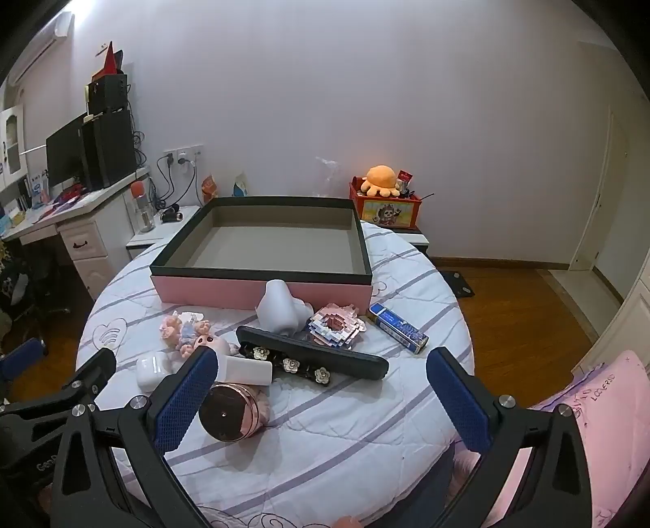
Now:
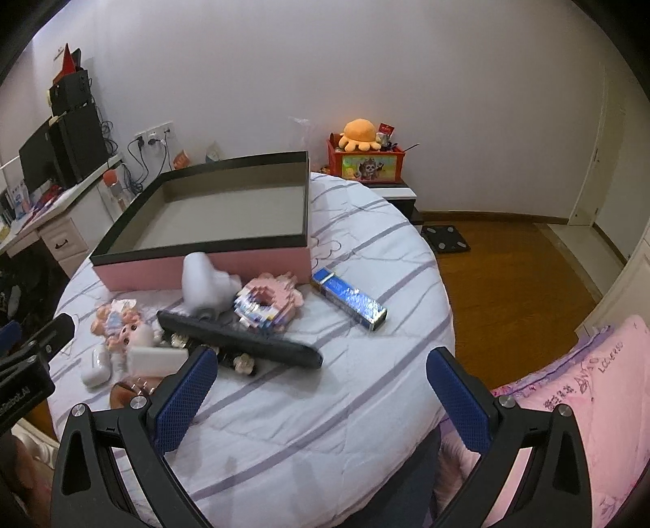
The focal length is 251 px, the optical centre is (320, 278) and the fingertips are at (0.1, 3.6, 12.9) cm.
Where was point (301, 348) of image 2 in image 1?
[378, 360]
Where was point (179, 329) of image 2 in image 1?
[264, 344]
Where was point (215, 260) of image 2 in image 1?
[291, 288]
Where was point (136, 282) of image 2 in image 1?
[195, 297]
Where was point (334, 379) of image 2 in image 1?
[392, 389]
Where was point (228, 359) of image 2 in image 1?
[309, 371]
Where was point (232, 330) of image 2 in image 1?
[319, 346]
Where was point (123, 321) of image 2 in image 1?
[198, 332]
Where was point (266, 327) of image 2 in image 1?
[339, 347]
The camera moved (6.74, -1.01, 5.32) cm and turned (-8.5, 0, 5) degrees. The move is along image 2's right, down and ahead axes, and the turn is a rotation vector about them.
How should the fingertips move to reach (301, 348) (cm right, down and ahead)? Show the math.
In image 1: (378, 360)
Lens distortion: small
With the camera's turn undone = (378, 360) rotated by (8.5, 0, -5) degrees = (381, 315)
Shift in x = 381 - 301 = 80 px
Pixels from centre = 381 - 320 = 61 px
Depth = (focal length * move right - pixels from centre * move ahead) / shift = (251 * 6.74 - 61 * 5.32) / 80 = (1691.74 - 324.52) / 80 = 1367.22 / 80 = 17.1 cm
Right of the camera: about -1.3 cm
Down from the camera: about 4.9 cm
From the fingertips = (right, down, depth) - fingertips = (-1.3, 4.9, 17.1) - (0.1, 3.6, 12.9) = (-1.4, 1.3, 4.2) cm
Between the fingers? no
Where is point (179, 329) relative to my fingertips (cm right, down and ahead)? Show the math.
In image 1: (264, 344)
Lens distortion: too large to triangulate
Estimated depth: about 17.8 cm
Right of the camera: about -11.4 cm
Down from the camera: about 4.2 cm
From the fingertips = (right, down, depth) - fingertips = (-11.4, 4.2, 17.8) - (0.1, 3.6, 12.9) = (-11.5, 0.6, 4.9) cm
Between the fingers? no
